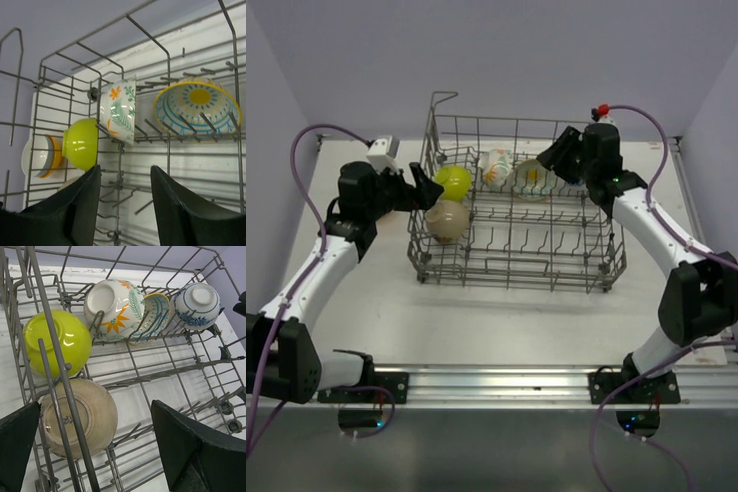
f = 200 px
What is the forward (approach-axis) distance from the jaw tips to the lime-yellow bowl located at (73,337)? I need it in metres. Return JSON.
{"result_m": 0.130}

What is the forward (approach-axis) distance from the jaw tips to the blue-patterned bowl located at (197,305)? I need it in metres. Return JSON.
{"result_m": 0.306}

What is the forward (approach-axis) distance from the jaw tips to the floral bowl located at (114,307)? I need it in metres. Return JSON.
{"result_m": 0.205}

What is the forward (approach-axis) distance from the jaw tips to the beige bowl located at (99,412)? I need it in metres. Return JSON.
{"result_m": 0.042}

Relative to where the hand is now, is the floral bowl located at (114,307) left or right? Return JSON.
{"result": "right"}

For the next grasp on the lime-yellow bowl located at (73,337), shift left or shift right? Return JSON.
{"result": "left"}

